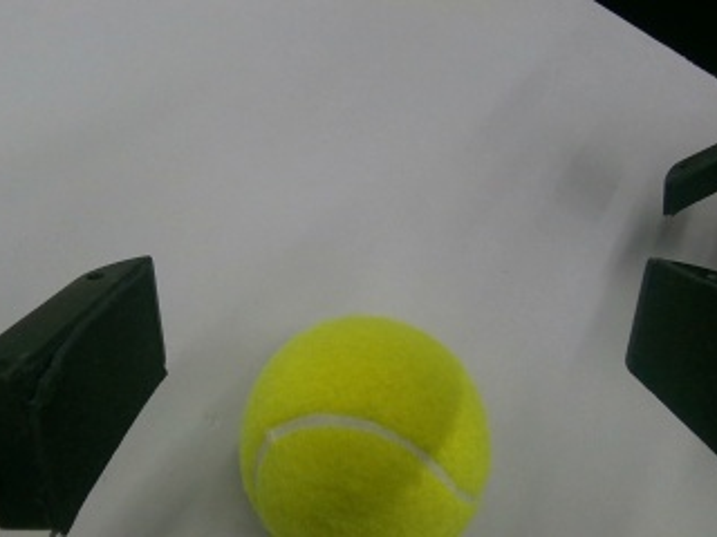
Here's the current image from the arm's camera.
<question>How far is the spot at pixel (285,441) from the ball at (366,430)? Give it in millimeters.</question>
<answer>19</answer>
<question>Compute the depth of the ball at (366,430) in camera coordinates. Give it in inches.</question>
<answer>4.1</answer>
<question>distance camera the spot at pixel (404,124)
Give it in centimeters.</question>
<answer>24.6</answer>
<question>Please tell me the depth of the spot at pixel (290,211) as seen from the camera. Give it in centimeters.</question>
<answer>20.1</answer>
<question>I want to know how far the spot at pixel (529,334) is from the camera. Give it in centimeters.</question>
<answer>20.8</answer>
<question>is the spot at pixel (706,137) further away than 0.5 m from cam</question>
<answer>no</answer>
